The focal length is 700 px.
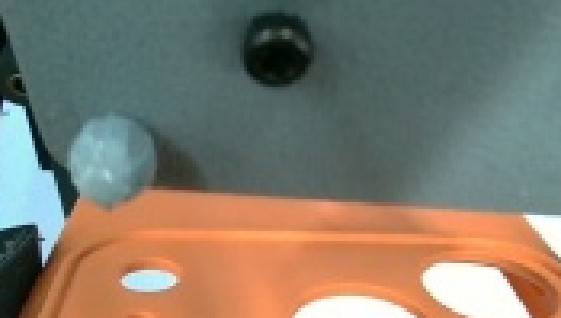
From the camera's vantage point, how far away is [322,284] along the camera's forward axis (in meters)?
0.082

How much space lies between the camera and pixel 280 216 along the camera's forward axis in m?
0.093

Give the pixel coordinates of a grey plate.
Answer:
(405, 14)

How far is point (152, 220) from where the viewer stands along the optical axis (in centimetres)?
9.1

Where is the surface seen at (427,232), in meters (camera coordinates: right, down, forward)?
(0.019, 0.010, 0.092)

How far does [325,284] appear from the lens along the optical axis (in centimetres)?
8.2

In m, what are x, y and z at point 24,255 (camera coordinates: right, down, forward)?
(-0.030, 0.011, 0.080)

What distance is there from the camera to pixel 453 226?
0.308 ft

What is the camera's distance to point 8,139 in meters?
0.213

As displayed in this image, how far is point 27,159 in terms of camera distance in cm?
21.3

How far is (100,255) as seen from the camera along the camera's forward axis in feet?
0.275
